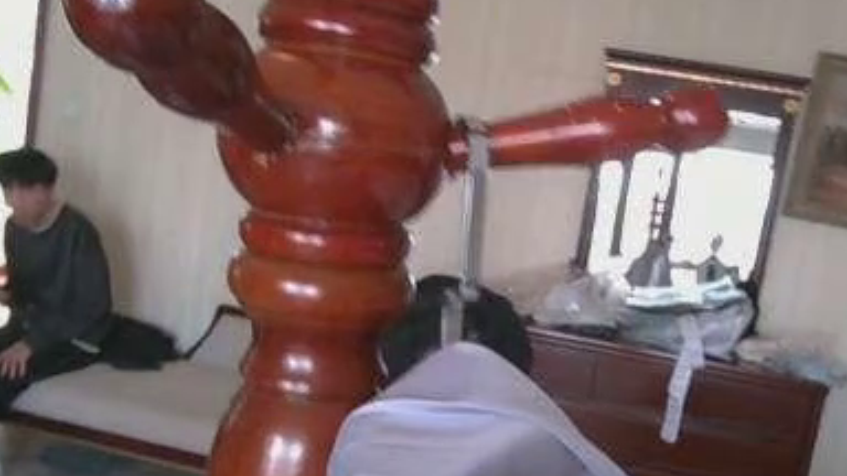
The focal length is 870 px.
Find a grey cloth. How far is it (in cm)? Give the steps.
Pixel: (60, 291)
Edge pixels: (52, 222), (66, 341)
Size in the image = sqrt((66 - 52)^2 + (341 - 222)^2) = 120 px
True size ≈ 44.5 cm
Depth = focal length * true size / size in the image = 870 * 44.5 / 120 = 322.6 cm
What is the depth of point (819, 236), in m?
3.300
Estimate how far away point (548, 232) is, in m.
3.424
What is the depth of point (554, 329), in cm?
302.9
